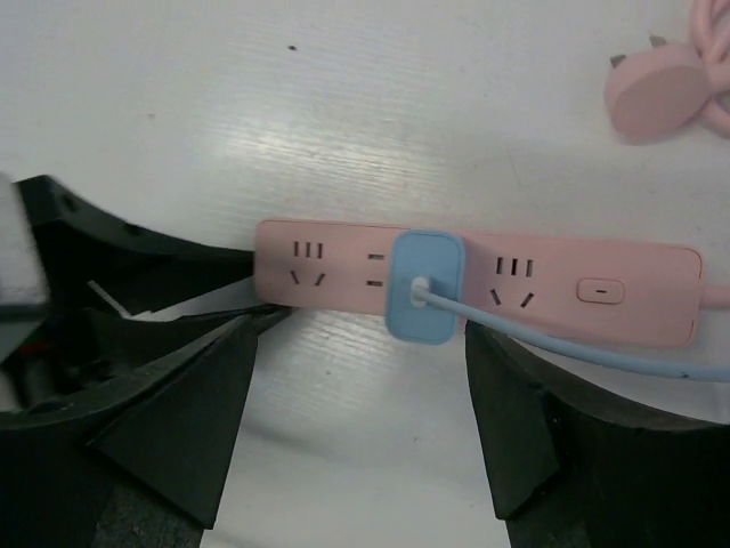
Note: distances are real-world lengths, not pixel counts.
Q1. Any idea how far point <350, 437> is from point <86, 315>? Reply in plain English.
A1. The actual distance between point <350, 437> and point <86, 315> is close to 16.0 centimetres.

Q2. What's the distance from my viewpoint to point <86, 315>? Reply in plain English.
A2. The distance from the camera to point <86, 315> comes out to 14.0 centimetres.

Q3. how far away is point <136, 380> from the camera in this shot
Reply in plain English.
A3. The camera sees point <136, 380> at a depth of 9.0 centimetres.

